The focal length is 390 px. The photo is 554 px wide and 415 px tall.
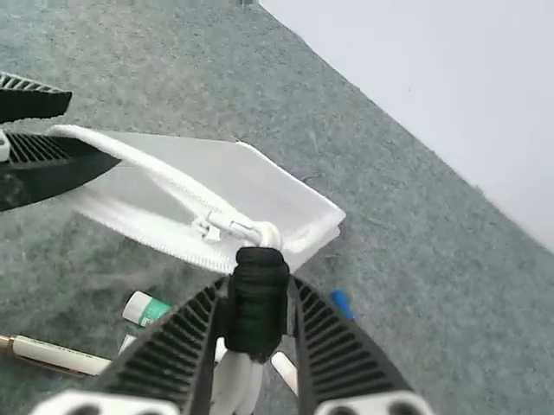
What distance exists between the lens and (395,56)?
44.1cm

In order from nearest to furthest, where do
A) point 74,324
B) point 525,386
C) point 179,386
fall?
point 179,386
point 74,324
point 525,386

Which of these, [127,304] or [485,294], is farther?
[485,294]

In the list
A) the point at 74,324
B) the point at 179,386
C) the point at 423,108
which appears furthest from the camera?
the point at 423,108

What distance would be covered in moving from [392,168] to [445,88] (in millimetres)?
101

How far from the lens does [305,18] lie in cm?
50.1

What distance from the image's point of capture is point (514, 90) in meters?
0.38

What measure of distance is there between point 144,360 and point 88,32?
460 millimetres

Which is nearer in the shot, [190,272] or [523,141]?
[190,272]

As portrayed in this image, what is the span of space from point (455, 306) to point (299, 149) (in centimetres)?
22.4

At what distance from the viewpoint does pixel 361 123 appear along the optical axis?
46.0 cm

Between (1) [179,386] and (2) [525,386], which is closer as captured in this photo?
(1) [179,386]

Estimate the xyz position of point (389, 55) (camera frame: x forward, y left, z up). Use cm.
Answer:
(44.4, -11.9, 17.3)

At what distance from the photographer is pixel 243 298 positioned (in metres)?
0.12

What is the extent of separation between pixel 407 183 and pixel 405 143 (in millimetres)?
59

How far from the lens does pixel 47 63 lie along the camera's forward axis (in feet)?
1.28

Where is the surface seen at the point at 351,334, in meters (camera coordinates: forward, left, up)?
(0.098, -0.017, -0.032)

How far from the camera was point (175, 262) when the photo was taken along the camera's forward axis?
299mm

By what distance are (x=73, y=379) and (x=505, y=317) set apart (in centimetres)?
35.9

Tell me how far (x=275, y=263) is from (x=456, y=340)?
275 millimetres

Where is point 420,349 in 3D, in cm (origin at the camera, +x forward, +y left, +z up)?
(32.4, -11.2, -11.7)

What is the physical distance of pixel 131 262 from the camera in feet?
0.95

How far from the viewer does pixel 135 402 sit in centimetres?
7.4
